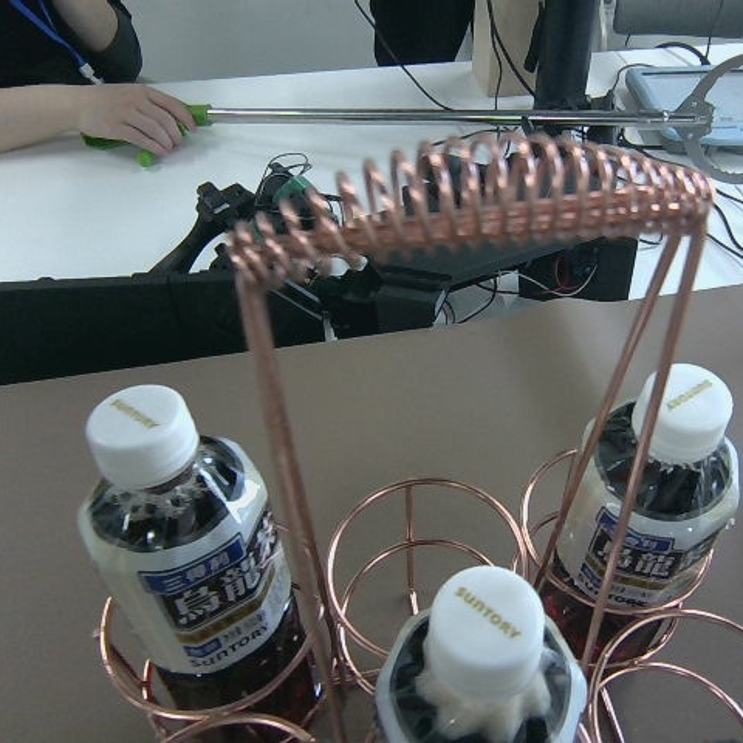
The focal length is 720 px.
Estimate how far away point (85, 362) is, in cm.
55.9
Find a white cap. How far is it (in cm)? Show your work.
Location: (143, 437)
Edges: (121, 390), (163, 482)
Size in the image = sqrt((163 - 121)^2 + (482 - 390)^2) = 101 px
Physical size: about 3.3 cm
Depth = focal length * physical size / size in the image = 720 * 3.3 / 101 = 23.5 cm
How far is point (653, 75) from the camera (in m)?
1.07
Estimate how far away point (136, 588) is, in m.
0.24
